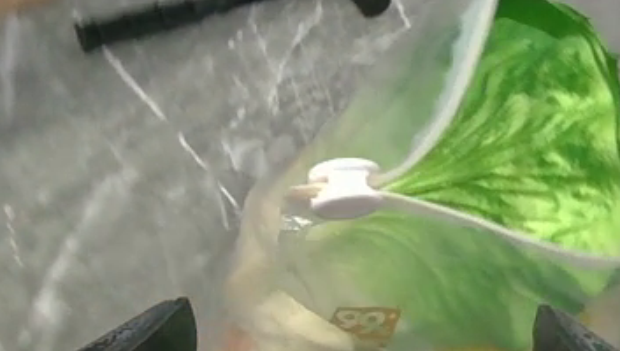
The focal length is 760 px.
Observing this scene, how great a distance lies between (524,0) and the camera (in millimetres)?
252

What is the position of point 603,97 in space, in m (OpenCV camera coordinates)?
(0.094, -0.025, 0.236)

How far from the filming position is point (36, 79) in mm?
469

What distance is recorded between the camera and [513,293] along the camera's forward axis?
224mm

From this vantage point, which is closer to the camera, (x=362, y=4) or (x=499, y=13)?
(x=499, y=13)

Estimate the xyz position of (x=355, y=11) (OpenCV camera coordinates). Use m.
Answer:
(0.034, -0.113, 0.537)

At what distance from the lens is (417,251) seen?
225mm

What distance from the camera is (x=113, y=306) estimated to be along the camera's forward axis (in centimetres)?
39.3

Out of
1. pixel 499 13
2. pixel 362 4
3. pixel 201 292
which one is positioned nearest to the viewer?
pixel 499 13

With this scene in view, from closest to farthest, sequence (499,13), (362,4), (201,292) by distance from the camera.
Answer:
(499,13) → (201,292) → (362,4)

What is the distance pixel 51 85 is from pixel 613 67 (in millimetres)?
335

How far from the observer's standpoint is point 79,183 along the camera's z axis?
432 millimetres

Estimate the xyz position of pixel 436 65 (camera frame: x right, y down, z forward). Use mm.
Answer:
(37, -31, 218)

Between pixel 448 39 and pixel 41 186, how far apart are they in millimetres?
283

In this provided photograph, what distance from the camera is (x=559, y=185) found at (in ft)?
0.73

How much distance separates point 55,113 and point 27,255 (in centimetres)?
9.3

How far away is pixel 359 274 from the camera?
0.24 m

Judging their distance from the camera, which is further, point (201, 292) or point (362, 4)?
point (362, 4)

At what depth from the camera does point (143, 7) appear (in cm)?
49.6

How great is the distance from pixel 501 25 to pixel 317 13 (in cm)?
29.4

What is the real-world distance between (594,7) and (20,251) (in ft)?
0.99

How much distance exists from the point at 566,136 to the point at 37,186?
11.83 inches
